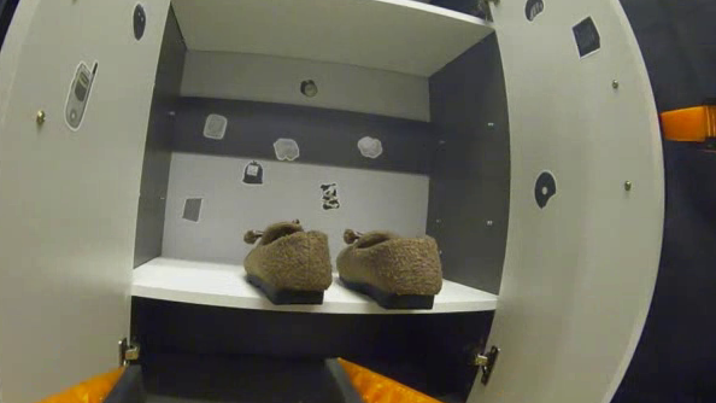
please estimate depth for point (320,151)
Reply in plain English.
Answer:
Relative to the camera, point (320,151) sits at a depth of 71.2 centimetres.
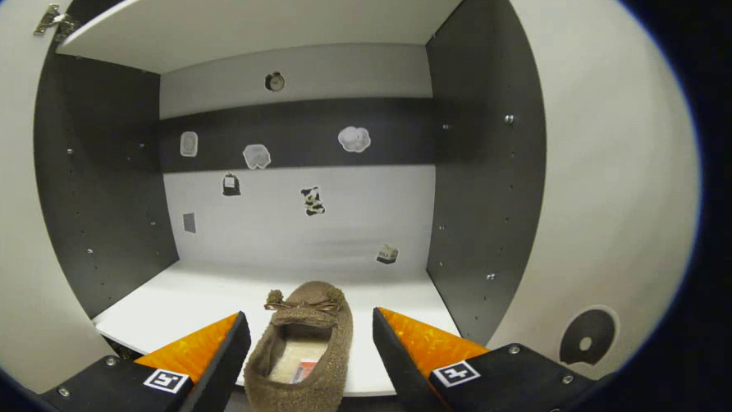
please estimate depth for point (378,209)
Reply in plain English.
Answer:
Relative to the camera, point (378,209) sits at a depth of 45.8 centimetres.
